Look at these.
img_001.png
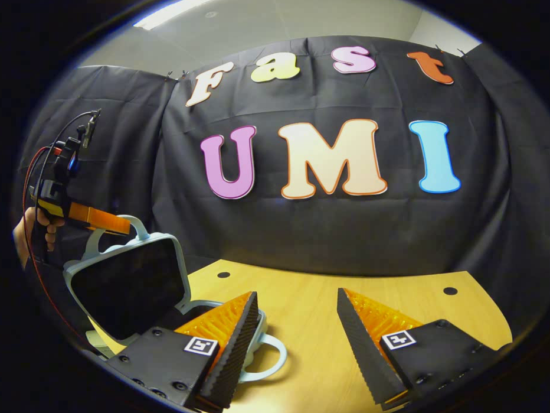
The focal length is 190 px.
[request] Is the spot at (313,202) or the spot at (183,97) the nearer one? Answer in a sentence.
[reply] The spot at (313,202) sits closer.
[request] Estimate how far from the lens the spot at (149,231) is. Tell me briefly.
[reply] About 85.9 cm.
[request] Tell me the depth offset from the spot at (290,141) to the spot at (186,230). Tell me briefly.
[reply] Just about 24.5 cm.
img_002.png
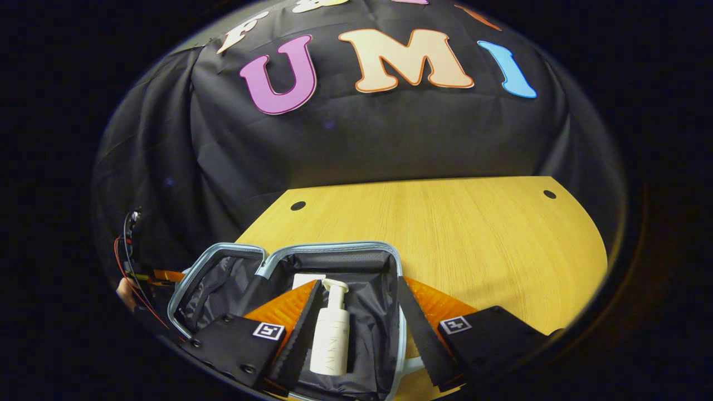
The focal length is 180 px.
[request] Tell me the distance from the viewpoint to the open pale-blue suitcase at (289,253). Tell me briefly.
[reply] Around 30.1 cm.
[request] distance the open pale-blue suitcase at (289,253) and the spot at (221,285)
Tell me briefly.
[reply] About 21.0 cm, straight-line.
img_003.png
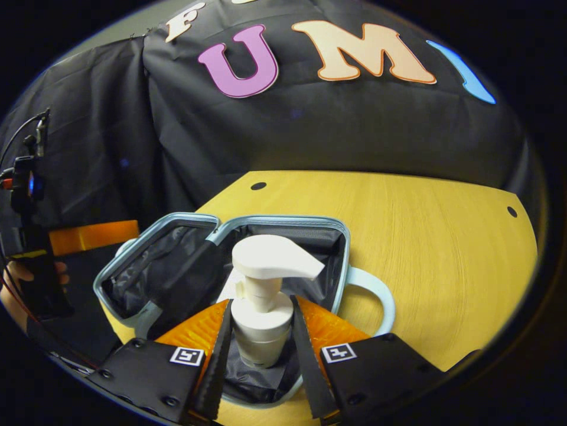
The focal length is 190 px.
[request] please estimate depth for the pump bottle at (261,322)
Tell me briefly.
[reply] Roughly 10.3 cm from the viewpoint.
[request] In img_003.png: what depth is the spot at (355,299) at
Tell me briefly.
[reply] Approximately 23.3 cm.
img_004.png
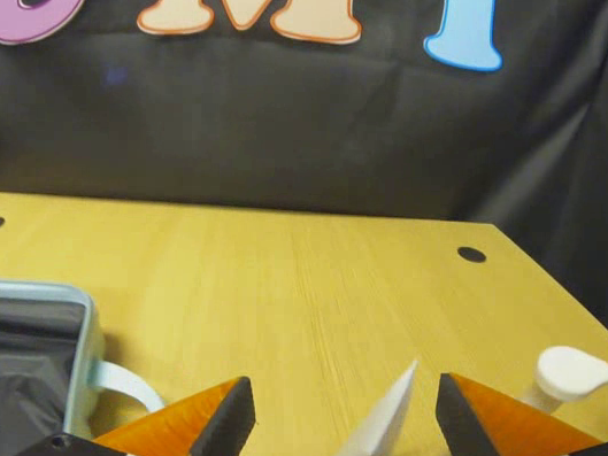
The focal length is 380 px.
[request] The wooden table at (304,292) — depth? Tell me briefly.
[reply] Depth: 44.3 cm.
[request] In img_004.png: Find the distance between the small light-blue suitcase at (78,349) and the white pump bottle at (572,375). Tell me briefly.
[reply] About 31.2 cm.
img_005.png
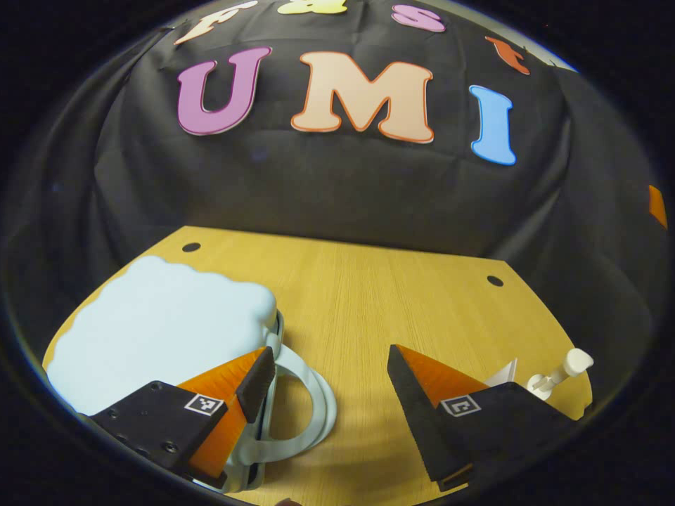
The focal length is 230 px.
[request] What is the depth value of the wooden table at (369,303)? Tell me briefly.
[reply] Maybe 41.0 cm.
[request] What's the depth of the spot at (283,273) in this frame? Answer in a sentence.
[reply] The camera is 46.8 cm from the spot at (283,273).
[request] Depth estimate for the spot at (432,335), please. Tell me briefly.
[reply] About 33.9 cm.
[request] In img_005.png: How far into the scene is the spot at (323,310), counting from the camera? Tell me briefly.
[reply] Looks like 38.0 cm.
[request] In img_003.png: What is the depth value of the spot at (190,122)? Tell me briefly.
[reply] Looks like 64.2 cm.
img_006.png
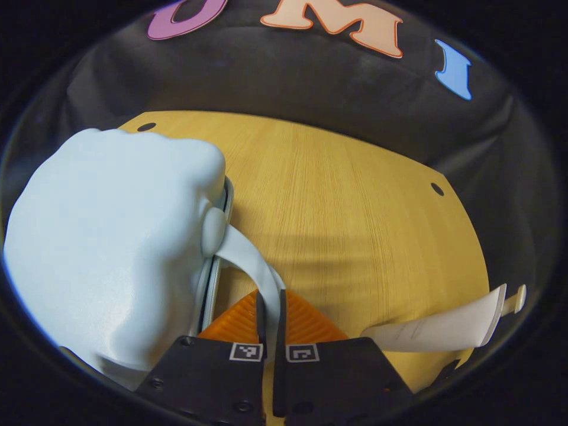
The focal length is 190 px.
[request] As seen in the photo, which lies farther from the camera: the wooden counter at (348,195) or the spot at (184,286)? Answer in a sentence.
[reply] The wooden counter at (348,195) is further.
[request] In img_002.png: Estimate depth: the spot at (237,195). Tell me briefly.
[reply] Approximately 69.1 cm.
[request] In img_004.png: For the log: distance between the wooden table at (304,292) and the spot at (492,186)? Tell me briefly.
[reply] Around 48.4 cm.
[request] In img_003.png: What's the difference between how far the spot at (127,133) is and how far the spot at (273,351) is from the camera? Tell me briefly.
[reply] 40.2 cm behind.
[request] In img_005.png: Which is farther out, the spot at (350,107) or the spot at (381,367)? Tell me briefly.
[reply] The spot at (350,107), by depth.
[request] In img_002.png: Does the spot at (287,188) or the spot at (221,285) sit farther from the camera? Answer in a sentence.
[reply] The spot at (287,188) is further.
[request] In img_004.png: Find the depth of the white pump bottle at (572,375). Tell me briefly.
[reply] Around 12.0 cm.
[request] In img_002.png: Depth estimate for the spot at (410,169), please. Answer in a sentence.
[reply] It's about 55.2 cm away.
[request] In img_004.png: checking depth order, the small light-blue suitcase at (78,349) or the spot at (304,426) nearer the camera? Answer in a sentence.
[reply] It's the small light-blue suitcase at (78,349).
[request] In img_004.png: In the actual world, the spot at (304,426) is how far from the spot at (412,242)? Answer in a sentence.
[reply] The distance is about 40.6 cm.
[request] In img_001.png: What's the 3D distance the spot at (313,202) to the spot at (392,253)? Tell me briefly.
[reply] Approximately 35.5 cm.
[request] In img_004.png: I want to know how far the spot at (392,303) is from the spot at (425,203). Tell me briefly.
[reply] Straight line: 31.4 cm.
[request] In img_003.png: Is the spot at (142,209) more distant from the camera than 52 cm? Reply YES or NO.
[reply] YES
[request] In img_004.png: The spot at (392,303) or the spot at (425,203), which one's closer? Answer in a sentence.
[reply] The nearer one is the spot at (392,303).
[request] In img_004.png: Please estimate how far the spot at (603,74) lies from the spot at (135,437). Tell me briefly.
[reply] approx 90.7 cm
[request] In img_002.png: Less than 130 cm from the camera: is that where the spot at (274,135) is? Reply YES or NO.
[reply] YES
